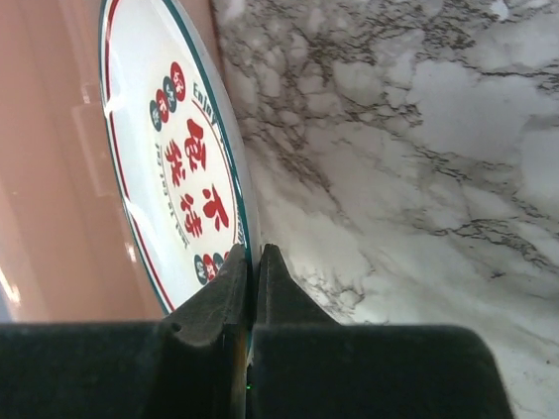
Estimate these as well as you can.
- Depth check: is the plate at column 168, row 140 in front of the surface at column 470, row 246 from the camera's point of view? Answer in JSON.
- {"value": false}
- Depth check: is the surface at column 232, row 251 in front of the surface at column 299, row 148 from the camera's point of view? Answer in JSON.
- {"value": true}
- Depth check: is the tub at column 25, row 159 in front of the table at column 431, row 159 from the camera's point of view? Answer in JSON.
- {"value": false}
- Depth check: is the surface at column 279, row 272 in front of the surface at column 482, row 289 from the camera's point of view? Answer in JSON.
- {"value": true}
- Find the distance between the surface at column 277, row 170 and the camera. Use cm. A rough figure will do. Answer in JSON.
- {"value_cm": 32}
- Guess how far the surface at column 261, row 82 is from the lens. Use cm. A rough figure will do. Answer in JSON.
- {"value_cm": 30}
